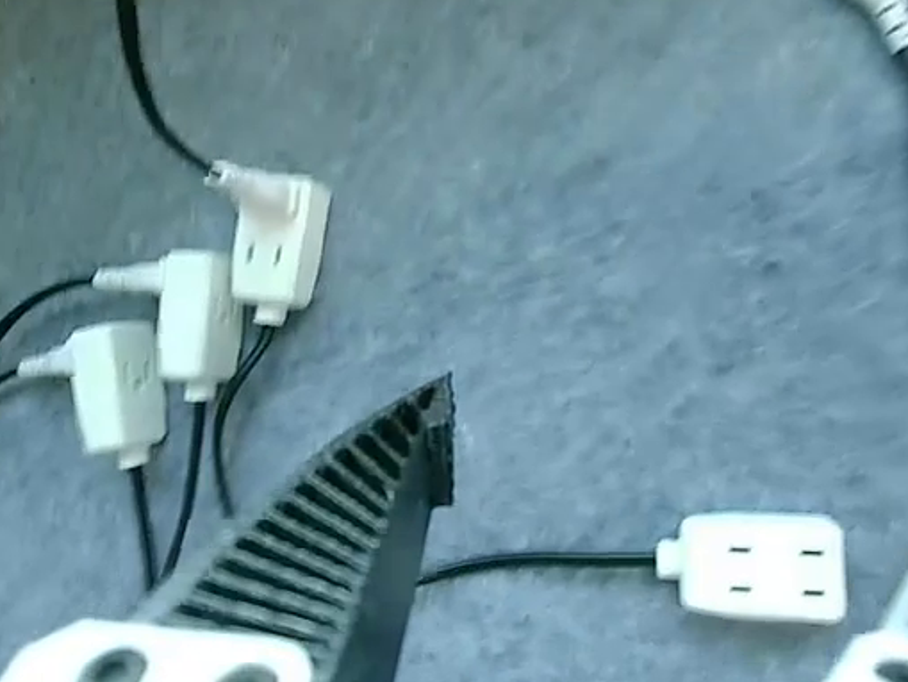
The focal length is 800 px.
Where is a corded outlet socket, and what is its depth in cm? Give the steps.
Location: (751, 565)
Opposite edges: (655, 568), (844, 568)
Size in the image = 844 - 655 = 189 px
Real size ≈ 5.7 cm
Depth = focal length · real size / size in the image = 800 · 5.7 / 189 = 24.1 cm
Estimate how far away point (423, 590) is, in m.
0.30
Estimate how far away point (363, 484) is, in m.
0.11
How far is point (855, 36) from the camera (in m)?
0.28
